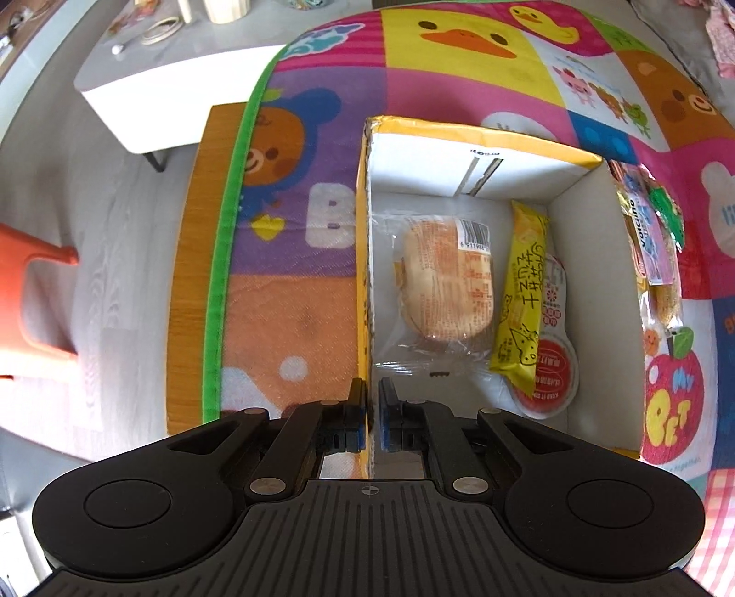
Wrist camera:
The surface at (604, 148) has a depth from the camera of 0.259 meters.
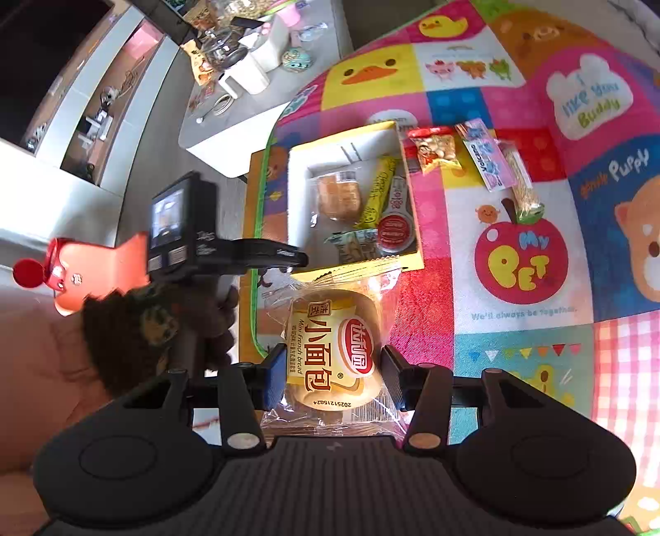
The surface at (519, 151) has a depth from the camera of 0.352 meters.
